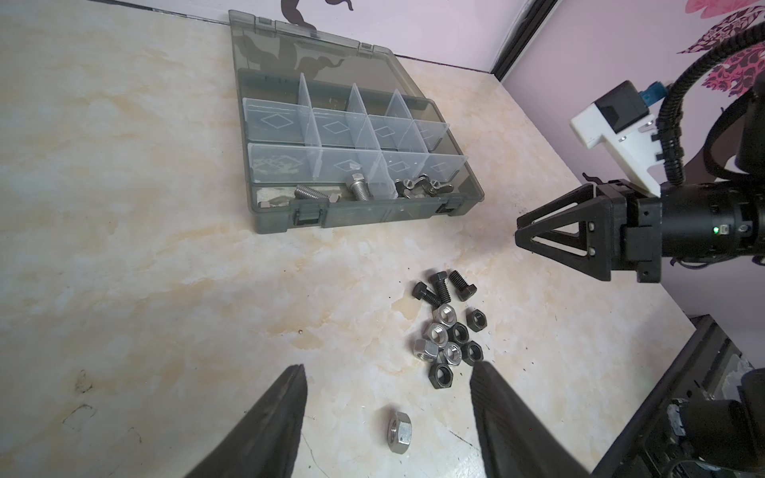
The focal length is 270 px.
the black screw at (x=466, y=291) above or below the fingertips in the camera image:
above
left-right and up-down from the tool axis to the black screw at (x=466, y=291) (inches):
right by 3.9, down by 4.6
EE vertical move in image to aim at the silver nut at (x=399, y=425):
down
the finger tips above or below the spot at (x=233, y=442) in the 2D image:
above
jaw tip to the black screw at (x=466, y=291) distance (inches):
9.6
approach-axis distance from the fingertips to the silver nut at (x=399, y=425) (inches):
2.6
